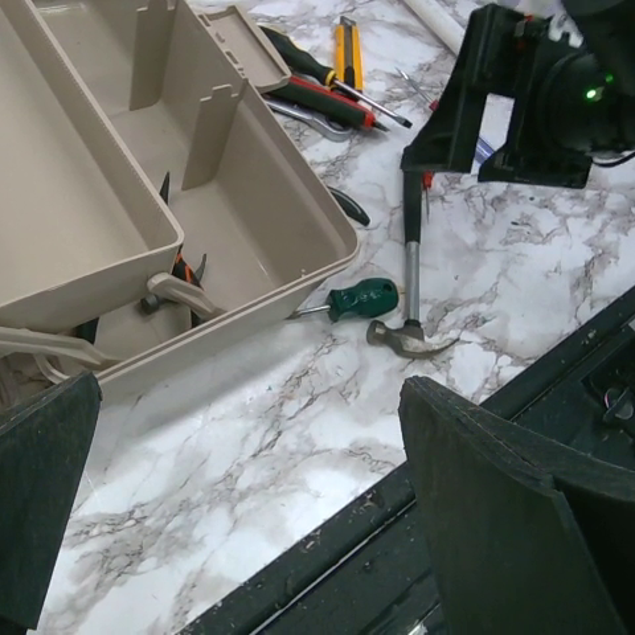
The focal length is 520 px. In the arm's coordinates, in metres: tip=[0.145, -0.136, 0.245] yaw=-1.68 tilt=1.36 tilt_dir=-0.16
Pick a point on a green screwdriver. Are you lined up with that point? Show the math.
Green screwdriver: at (373, 296)
Spot straight below the gripper: (177, 506)
Gap right in the picture ≈ 0.144 m
Gap up in the picture ≈ 0.168 m
Picture right, in the arm's axes = (cos(yaw), sin(yaw)) = (cos(-1.68), sin(-1.68)) = (-0.109, -0.994)
Picture up, in the arm's axes = (-sin(yaw), cos(yaw)) = (0.994, -0.109)
Move = gap right × picture right + gap up × picture up = 0.144 × (-0.109, -0.994) + 0.168 × (0.994, -0.109) = (0.151, -0.161) m
New position = tip + move = (0.145, -0.136) + (0.151, -0.161) = (0.296, -0.297) m
Distance to move = √(0.151² + (-0.161)²) = 0.221 m
Lined up (within 0.02 m)? 0.221 ≥ 0.02, so no
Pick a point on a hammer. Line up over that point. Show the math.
Hammer: at (406, 340)
Spot straight below the gripper: (177, 506)
Gap right in the picture ≈ 0.179 m
Gap up in the picture ≈ 0.139 m
Picture right, in the arm's axes = (cos(yaw), sin(yaw)) = (cos(-1.68), sin(-1.68)) = (-0.109, -0.994)
Picture up, in the arm's axes = (-sin(yaw), cos(yaw)) = (0.994, -0.109)
Move = gap right × picture right + gap up × picture up = 0.179 × (-0.109, -0.994) + 0.139 × (0.994, -0.109) = (0.119, -0.193) m
New position = tip + move = (0.145, -0.136) + (0.119, -0.193) = (0.264, -0.329) m
Distance to move = √(0.119² + (-0.193)²) = 0.227 m
Lined up to begin with (within 0.02 m)? 0.227 ≥ 0.02, so no
